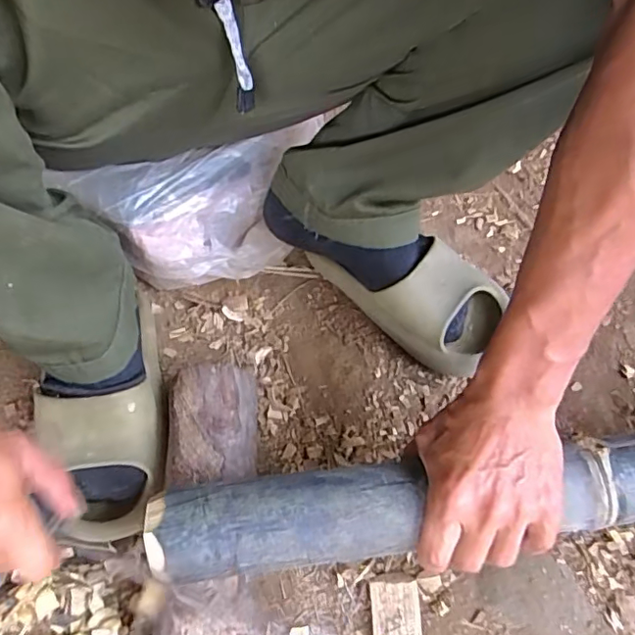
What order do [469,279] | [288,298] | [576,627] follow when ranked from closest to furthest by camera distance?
1. [576,627]
2. [469,279]
3. [288,298]

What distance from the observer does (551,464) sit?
33.7cm

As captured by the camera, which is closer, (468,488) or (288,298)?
(468,488)

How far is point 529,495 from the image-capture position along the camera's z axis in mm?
327

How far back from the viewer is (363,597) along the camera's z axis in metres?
0.404

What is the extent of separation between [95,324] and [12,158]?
141 millimetres

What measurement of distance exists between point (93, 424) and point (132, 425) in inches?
1.20

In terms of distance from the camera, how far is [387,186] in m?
0.445

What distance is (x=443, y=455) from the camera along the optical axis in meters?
0.346

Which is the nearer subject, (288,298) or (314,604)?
(314,604)

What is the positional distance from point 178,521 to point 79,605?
14.3 cm

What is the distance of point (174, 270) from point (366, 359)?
197 millimetres

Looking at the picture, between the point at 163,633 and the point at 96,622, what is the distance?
0.256 feet

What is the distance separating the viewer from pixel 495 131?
40.4 cm

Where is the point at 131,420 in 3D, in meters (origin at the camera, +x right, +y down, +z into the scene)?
(-0.153, 0.086, 0.450)

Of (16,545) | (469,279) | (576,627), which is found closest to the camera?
(16,545)

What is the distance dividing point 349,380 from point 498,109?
257 millimetres

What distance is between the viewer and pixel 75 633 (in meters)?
0.392

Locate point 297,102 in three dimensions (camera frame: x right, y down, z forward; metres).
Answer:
(-0.016, -0.170, 0.445)

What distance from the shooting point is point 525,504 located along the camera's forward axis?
12.84 inches

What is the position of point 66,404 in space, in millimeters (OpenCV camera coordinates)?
(-207, 72, 450)

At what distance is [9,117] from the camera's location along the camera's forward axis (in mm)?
278
